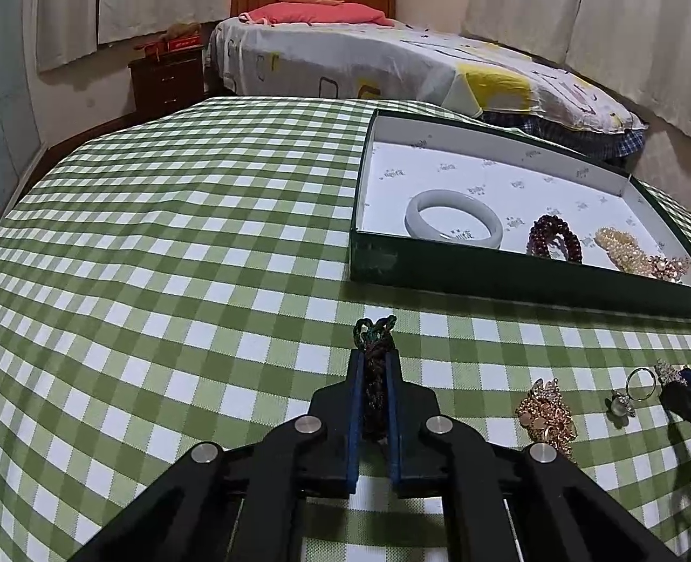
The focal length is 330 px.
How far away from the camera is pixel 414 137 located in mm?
311

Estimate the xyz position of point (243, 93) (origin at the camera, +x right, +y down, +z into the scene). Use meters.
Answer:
(-0.502, -0.882, 1.347)

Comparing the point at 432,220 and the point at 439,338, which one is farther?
the point at 432,220

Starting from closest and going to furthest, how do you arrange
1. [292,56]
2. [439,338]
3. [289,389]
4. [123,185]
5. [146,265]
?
[289,389] < [439,338] < [146,265] < [123,185] < [292,56]

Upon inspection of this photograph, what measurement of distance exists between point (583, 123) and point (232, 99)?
933 mm

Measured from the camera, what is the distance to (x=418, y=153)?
30.5cm

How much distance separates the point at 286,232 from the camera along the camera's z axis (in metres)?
0.208

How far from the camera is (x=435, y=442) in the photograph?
67 millimetres

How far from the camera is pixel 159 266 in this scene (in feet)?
0.599

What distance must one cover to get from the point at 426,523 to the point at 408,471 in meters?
0.064

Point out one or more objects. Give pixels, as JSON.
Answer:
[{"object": "dark braided cord bracelet", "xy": [375, 340]}]

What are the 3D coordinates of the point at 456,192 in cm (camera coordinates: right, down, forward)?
(8.3, -6.7, 23.5)

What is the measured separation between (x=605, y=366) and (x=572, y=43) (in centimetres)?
193.1

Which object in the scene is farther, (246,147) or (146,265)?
(246,147)

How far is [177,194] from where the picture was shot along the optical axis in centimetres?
23.6

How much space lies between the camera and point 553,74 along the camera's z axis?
0.951 meters

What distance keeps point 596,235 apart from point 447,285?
172 millimetres

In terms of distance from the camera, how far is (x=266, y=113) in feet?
1.212
